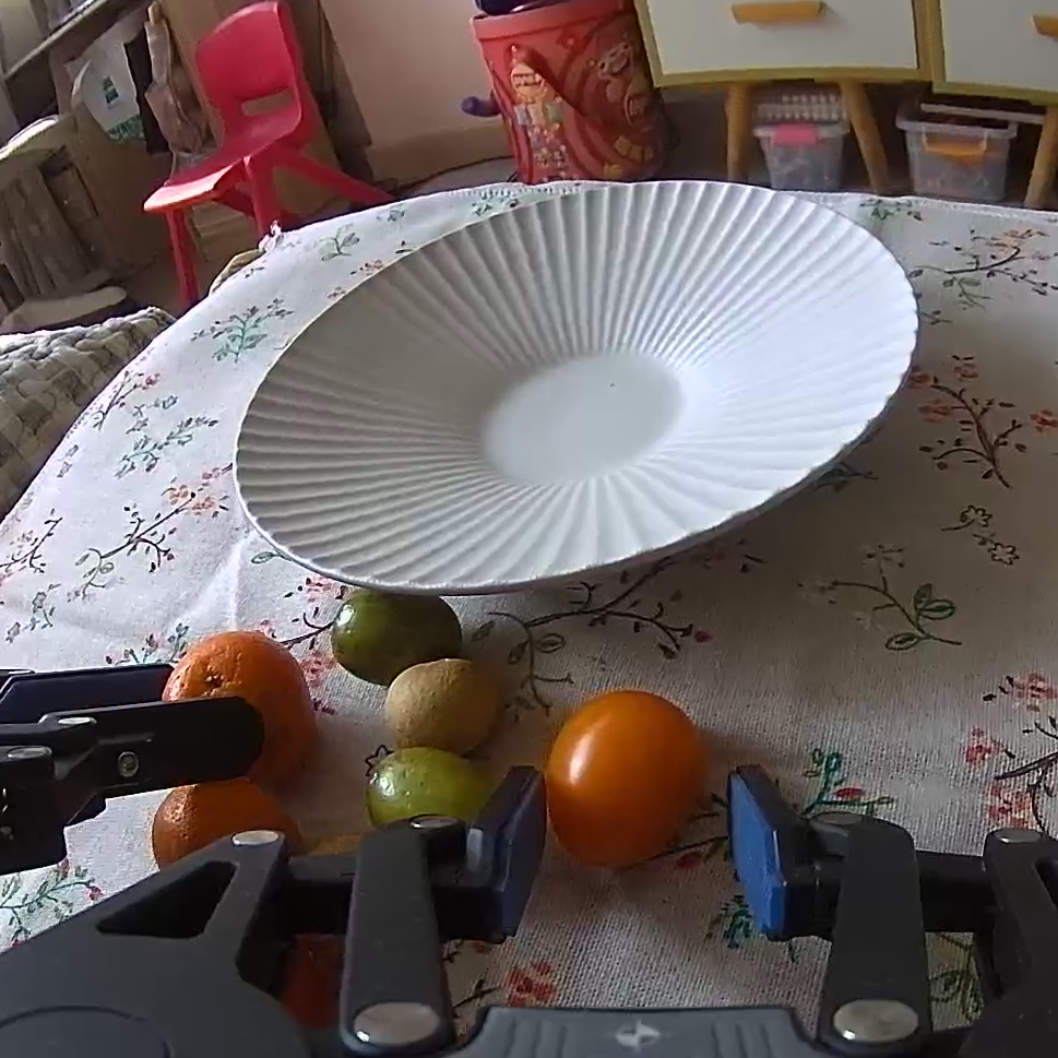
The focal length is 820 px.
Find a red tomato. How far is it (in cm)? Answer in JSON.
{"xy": [626, 777], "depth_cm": 15.0}
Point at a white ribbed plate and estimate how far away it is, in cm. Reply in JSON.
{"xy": [583, 383], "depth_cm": 26.7}
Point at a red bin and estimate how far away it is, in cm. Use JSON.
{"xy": [577, 97], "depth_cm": 102.8}
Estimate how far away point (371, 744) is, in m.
0.196
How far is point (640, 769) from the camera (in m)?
0.150
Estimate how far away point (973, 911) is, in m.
0.082
